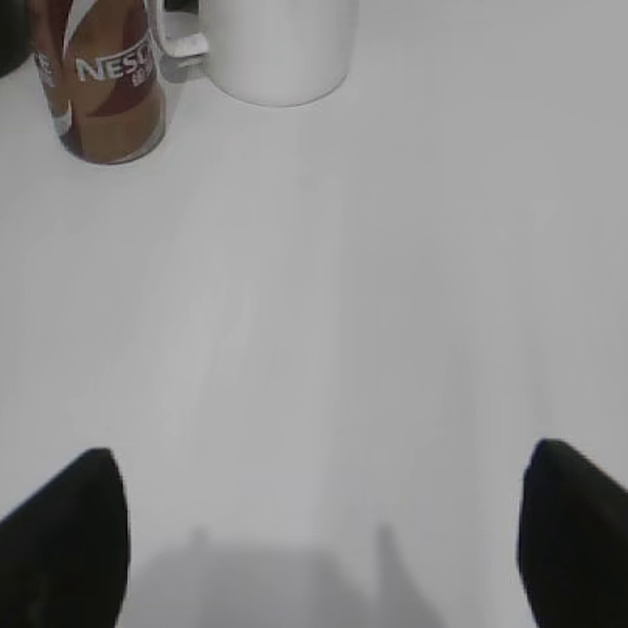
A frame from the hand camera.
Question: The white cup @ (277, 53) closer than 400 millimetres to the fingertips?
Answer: yep

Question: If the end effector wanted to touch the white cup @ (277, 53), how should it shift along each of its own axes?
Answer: 21 millimetres to the left; 46 millimetres up; 325 millimetres forward

